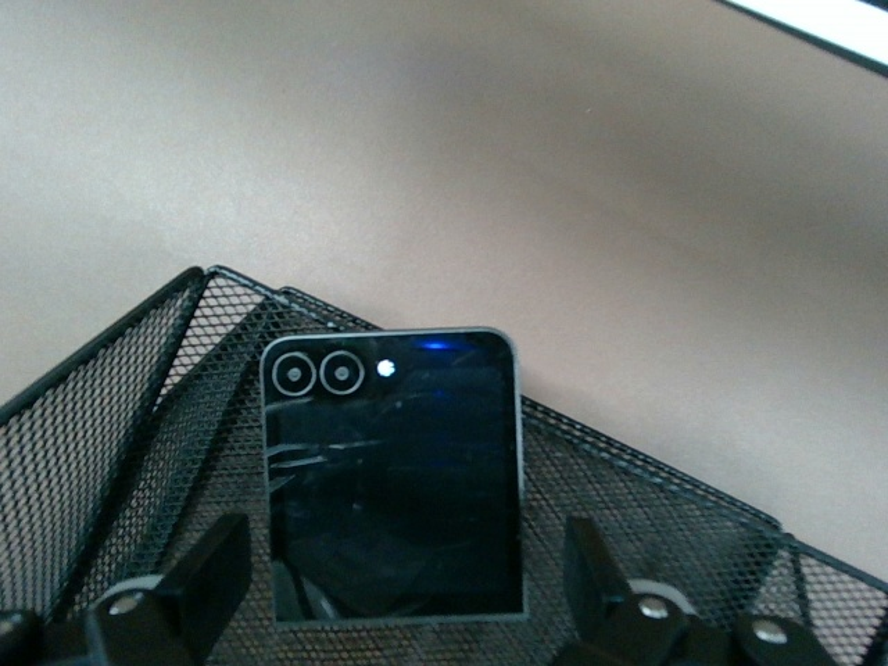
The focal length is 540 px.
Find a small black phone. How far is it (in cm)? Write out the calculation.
Position in the image: (393, 475)
Edge pixels: (387, 331), (402, 618)
Size in pixels = √((402 − 387)² + (618 − 331)²) = 287 px
Real size ≈ 8.2 cm
Depth = focal length × real size ÷ size in pixels = 540 × 8.2 ÷ 287 = 15.4 cm
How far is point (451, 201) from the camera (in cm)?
23.3
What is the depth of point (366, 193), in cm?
23.3
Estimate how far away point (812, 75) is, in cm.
23.3
